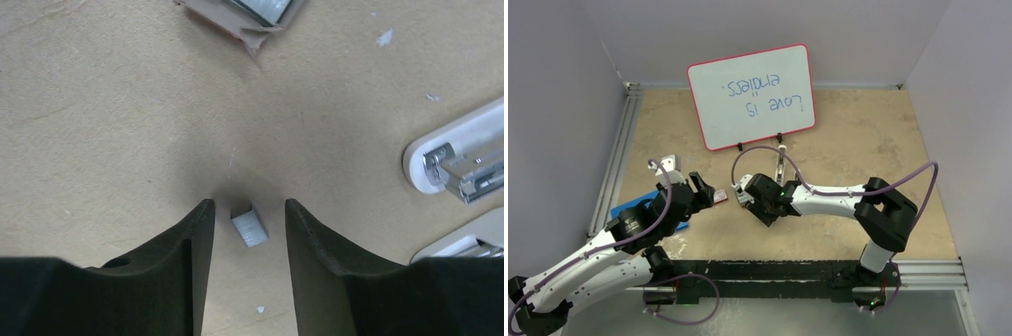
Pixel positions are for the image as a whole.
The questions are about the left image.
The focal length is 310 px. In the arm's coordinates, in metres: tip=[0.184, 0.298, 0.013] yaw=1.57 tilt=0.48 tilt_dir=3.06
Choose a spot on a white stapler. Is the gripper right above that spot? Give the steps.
White stapler: at (471, 157)
Going straight down, the gripper lands at: (248, 198)
Gap right in the picture ≈ 0.096 m
Gap up in the picture ≈ 0.027 m
Picture right, in the arm's axes = (cos(yaw), sin(yaw)) = (cos(1.57), sin(1.57)) = (0.001, 1.000)
Picture up, in the arm's axes = (-sin(yaw), cos(yaw)) = (-1.000, 0.001)
Move = gap right × picture right + gap up × picture up = 0.096 × (0.001, 1.000) + 0.027 × (-1.000, 0.001) = (-0.027, 0.096) m
New position = tip + move = (0.184, 0.298) + (-0.027, 0.096) = (0.157, 0.394) m
Distance to move = √((-0.027)² + 0.096²) = 0.100 m
Lined up (within 0.02 m)? 0.100 ≥ 0.02, so no
